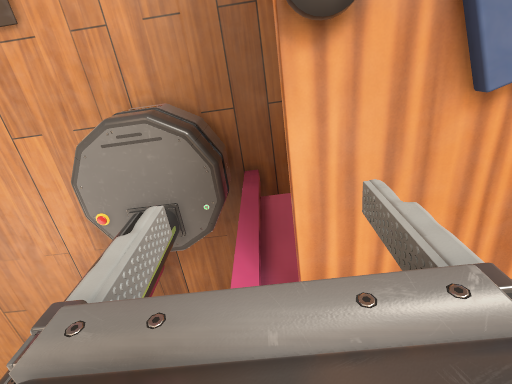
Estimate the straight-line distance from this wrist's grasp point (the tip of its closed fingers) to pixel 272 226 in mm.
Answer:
703

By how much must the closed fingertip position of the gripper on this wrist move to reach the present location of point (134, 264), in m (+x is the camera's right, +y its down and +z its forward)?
(-0.056, 0.021, -0.042)

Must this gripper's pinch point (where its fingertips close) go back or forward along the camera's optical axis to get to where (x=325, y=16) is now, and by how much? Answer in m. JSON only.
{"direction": "forward", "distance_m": 0.134}

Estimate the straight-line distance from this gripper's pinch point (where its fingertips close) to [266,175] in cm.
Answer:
105.6

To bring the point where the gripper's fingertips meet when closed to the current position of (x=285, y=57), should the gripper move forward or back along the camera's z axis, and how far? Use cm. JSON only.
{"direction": "forward", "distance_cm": 17.3}

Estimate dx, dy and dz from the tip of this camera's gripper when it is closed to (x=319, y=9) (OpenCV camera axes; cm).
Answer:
(6.0, -19.5, 12.7)

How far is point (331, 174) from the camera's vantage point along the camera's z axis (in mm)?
398

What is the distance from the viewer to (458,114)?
36.2 centimetres

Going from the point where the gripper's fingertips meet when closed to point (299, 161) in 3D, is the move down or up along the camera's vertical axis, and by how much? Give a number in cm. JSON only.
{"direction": "up", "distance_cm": 5.1}

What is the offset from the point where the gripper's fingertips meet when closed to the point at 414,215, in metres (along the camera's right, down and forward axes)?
(0.061, 0.000, -0.046)

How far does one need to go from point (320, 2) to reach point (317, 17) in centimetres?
1.6

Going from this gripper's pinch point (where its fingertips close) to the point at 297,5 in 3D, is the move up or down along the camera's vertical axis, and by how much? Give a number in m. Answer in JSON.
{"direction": "up", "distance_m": 0.200}

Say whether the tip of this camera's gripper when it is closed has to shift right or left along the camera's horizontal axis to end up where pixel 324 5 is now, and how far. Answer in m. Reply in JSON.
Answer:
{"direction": "right", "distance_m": 0.065}

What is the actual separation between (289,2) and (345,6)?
57 mm

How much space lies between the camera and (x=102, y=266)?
4.53 inches

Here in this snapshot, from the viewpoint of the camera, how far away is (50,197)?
49.87 inches

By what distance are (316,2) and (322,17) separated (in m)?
0.018

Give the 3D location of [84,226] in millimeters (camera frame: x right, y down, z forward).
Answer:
(-796, 160, 1329)

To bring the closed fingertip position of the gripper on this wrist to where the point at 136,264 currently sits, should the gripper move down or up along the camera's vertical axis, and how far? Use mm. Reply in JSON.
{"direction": "down", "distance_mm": 22}

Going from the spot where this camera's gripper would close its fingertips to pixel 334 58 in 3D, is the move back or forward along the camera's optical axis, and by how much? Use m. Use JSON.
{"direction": "forward", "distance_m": 0.173}
